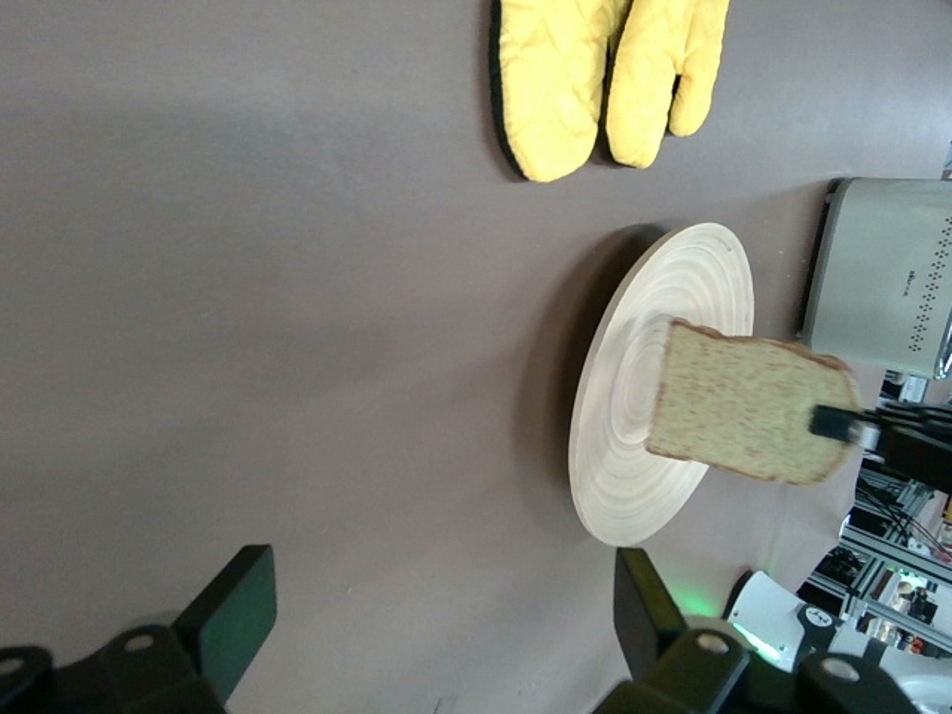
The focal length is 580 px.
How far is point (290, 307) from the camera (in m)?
0.29
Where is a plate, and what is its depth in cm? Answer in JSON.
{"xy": [638, 359], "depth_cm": 52.0}
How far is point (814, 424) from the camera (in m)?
0.44
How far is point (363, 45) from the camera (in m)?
0.28
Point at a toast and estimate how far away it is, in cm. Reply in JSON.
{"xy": [743, 423], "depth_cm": 46.3}
